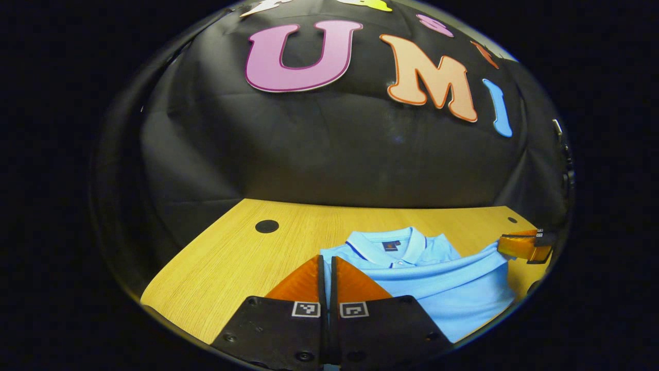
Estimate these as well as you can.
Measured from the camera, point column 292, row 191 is 41.5 centimeters away.
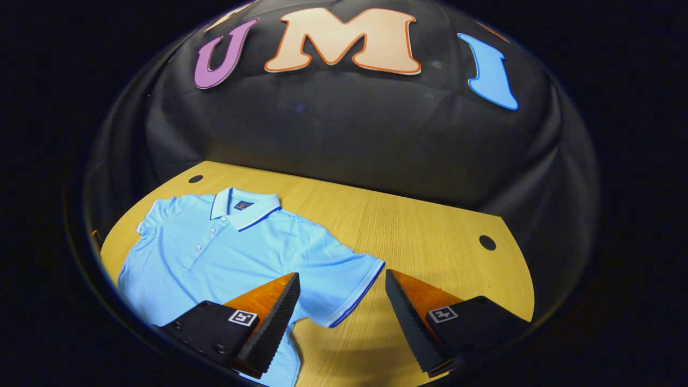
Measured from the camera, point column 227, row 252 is 22.6 centimeters away.
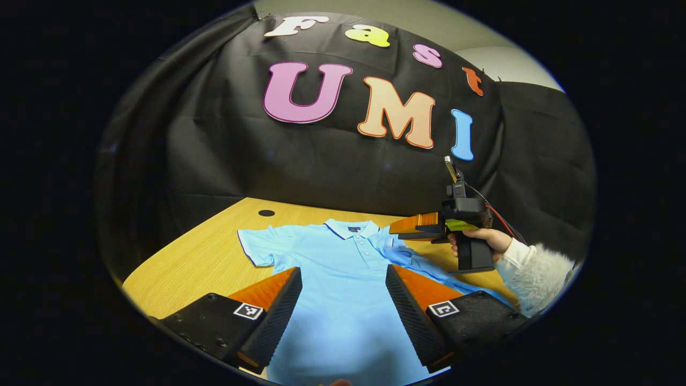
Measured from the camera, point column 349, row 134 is 56.0 centimeters away.
